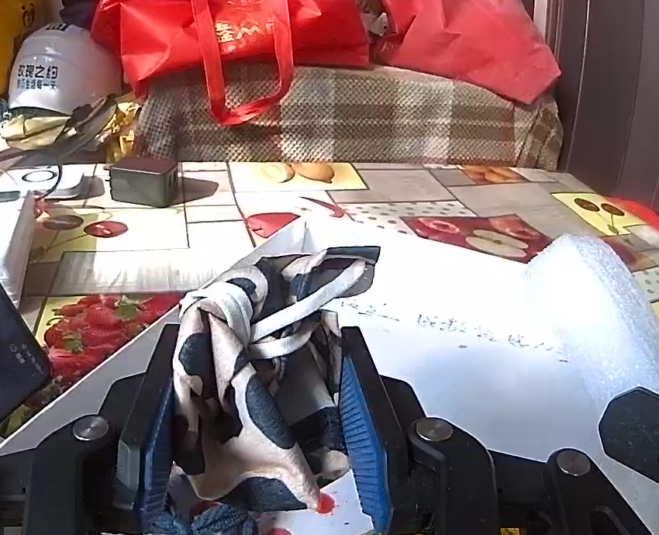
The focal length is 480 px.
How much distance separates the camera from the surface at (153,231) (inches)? 15.6 in
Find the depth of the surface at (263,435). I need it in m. 0.092 m
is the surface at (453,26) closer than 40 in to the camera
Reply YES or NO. YES
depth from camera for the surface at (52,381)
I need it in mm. 217 mm
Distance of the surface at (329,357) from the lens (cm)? 11.2 cm
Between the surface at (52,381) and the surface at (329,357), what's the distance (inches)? 7.2 in
